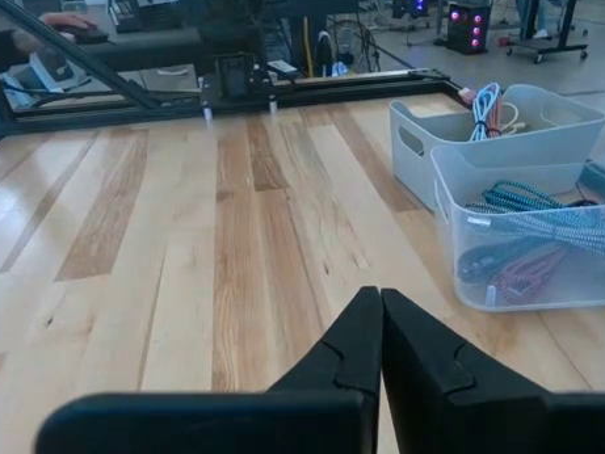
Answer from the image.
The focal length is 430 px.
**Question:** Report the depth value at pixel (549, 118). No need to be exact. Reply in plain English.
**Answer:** Depth: 0.47 metres.

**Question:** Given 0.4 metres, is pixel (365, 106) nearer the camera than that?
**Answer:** no

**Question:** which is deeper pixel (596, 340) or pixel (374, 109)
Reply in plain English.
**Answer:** Pixel (374, 109) is farther.

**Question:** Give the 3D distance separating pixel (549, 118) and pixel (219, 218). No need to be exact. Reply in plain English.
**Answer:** Close to 0.39 metres.

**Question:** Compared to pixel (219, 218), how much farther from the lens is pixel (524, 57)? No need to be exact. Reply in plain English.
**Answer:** 3.53 metres farther.

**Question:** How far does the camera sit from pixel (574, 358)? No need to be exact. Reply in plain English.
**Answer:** About 0.26 metres.

